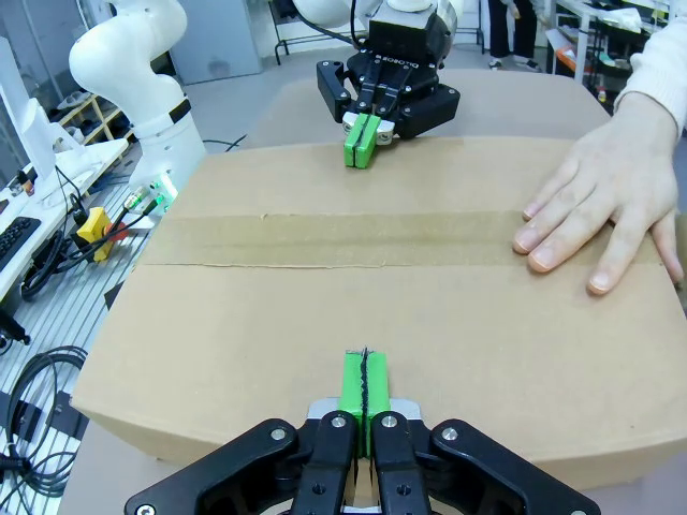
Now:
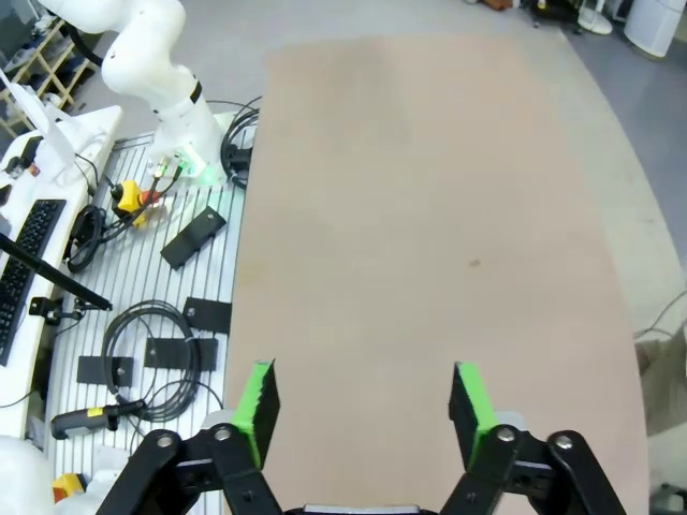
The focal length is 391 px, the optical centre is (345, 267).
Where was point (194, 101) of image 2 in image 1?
[176, 119]
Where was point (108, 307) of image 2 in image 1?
[23, 340]
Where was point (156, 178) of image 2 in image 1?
[125, 209]
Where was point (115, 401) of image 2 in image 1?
[6, 452]
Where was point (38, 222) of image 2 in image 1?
[8, 237]
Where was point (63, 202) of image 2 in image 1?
[37, 222]
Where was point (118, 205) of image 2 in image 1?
[78, 231]
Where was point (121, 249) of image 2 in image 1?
[75, 284]
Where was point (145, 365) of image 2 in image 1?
[48, 422]
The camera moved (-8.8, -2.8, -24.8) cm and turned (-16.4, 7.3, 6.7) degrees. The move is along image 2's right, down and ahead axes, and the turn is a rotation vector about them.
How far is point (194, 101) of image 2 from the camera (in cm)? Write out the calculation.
Match in image 1: (176, 119)
Lens distortion: too large to triangulate
Depth ~ 71.9 cm
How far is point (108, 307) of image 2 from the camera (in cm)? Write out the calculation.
Match in image 1: (23, 340)
Lens distortion: too large to triangulate
Depth ~ 65.3 cm
